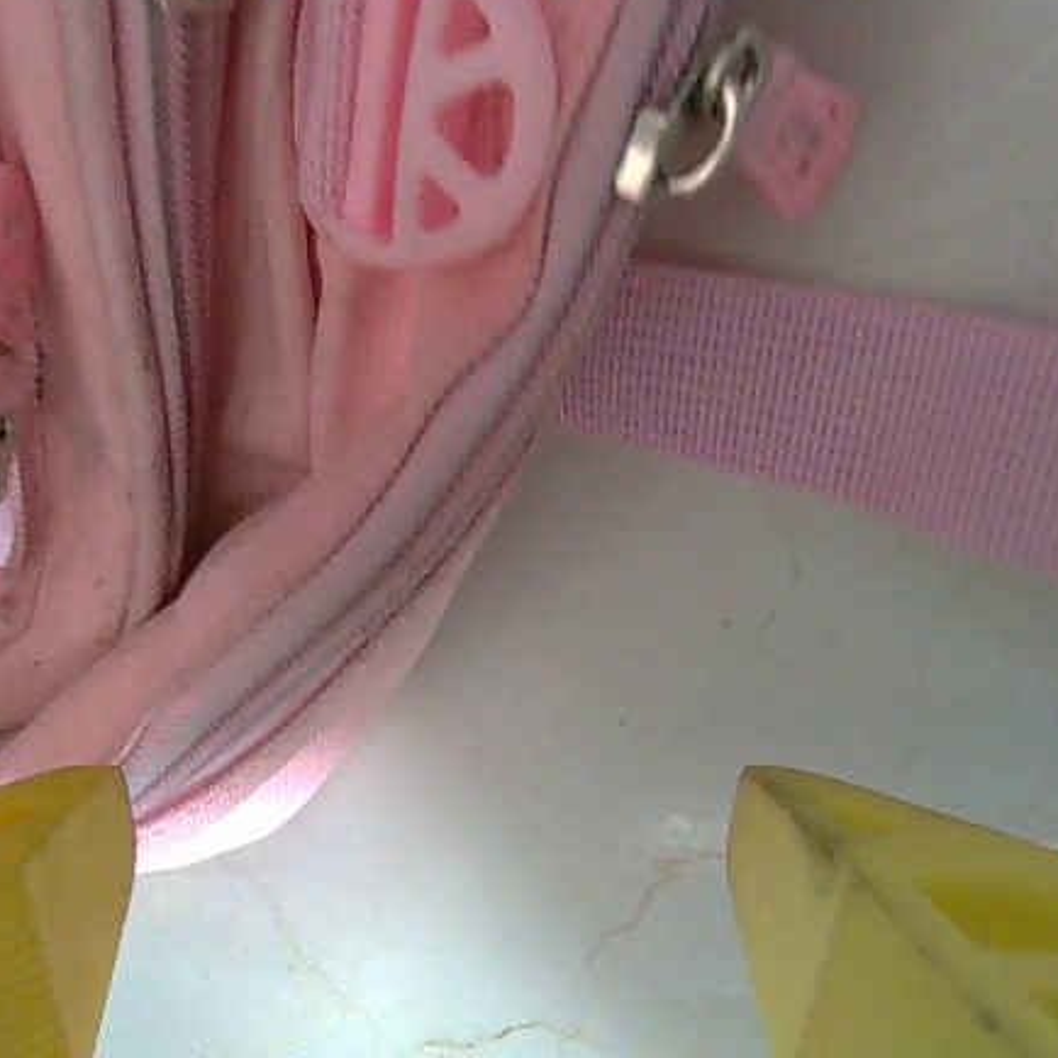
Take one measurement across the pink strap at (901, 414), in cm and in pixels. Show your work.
Real size ≈ 2.5 cm
Opposite edges: (881, 515), (923, 305)
Apparent size = √((923 - 881)² + (515 - 305)²) = 214 px
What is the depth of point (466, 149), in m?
0.099
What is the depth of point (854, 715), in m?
0.121
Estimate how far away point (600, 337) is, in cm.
12.9
